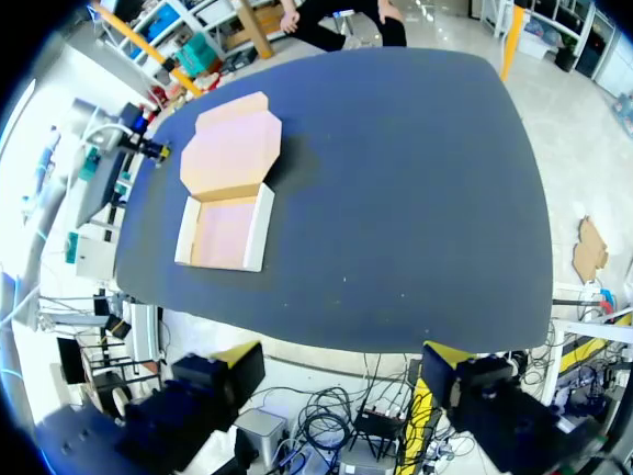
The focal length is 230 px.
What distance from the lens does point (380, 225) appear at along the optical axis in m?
0.331

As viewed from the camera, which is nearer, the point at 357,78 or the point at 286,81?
the point at 357,78

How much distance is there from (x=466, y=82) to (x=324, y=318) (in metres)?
0.569

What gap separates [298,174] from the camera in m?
0.401

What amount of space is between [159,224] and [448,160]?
2.254 feet

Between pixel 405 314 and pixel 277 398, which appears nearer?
pixel 405 314

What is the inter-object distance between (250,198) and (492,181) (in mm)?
428

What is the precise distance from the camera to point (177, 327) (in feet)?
4.614

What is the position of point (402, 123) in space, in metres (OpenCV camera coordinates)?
(0.150, -0.213, 0.363)

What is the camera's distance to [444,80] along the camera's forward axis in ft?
1.184

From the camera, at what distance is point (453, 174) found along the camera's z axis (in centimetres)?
31.1

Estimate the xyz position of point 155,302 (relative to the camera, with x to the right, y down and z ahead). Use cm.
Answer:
(-42.8, 15.5, 47.6)

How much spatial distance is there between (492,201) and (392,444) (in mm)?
1095

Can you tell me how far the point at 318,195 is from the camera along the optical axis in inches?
14.84

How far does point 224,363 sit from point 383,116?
0.442m

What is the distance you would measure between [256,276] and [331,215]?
0.163 m

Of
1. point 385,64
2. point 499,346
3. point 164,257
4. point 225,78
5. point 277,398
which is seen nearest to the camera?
point 499,346

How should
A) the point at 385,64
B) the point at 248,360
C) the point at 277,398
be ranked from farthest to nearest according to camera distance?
1. the point at 277,398
2. the point at 385,64
3. the point at 248,360

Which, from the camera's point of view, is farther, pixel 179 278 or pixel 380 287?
pixel 179 278

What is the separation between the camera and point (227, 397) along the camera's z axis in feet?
0.219

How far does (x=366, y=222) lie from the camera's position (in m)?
0.339

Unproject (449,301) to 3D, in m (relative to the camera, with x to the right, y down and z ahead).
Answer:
(0.184, 0.087, 0.272)

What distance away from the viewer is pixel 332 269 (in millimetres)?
339
